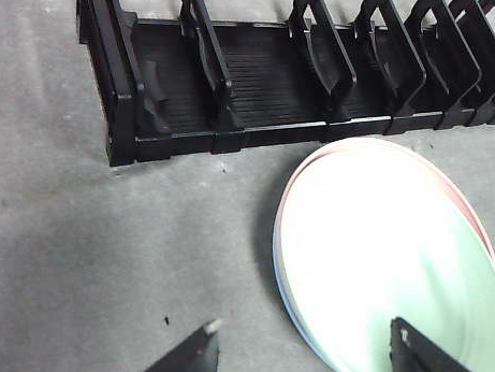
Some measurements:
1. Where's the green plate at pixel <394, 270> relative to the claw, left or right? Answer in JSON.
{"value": "right"}
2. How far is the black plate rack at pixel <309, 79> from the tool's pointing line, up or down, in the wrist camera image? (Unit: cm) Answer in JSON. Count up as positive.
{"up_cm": 3.5}
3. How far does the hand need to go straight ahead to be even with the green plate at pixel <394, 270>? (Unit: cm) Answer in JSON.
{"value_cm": 25.7}
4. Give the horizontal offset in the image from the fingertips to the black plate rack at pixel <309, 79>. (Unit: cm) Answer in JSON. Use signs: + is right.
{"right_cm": 0.3}
